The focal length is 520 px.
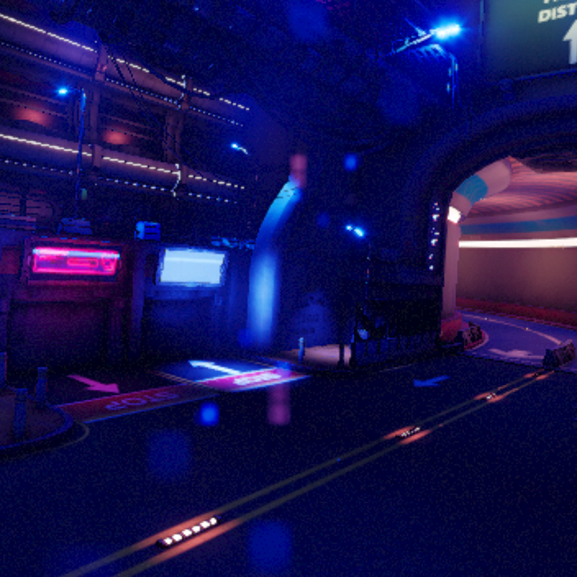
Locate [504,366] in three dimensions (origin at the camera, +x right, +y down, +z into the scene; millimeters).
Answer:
(10541, 3758, 25759)

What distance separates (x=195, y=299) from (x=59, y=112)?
10.7 meters

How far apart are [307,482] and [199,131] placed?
78.9 feet

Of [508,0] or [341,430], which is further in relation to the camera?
[508,0]

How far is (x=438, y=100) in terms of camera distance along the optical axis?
2417cm

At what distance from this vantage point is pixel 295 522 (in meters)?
9.06

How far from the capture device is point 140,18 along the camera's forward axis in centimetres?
1442

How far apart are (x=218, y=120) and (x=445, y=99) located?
12678mm

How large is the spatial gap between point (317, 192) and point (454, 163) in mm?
7775

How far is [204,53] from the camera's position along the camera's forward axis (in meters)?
16.3

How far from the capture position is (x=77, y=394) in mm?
16029

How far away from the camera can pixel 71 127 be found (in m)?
24.2

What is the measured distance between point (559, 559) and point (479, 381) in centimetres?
1392

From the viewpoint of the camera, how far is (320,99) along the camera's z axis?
20.6 meters

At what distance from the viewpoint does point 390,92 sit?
876 inches

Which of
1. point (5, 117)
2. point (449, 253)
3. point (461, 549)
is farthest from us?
point (449, 253)

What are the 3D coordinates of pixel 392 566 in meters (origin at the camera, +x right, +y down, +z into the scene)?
(1.54, 4.10, 7.92)

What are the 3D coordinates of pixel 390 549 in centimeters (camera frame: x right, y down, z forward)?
(161, 408, 837)

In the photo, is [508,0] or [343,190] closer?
[508,0]

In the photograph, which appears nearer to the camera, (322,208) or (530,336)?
(322,208)

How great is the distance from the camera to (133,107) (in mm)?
26613

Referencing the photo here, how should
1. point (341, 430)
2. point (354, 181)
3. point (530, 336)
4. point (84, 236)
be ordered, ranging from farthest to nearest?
point (530, 336), point (354, 181), point (84, 236), point (341, 430)

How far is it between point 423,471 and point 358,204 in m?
18.8
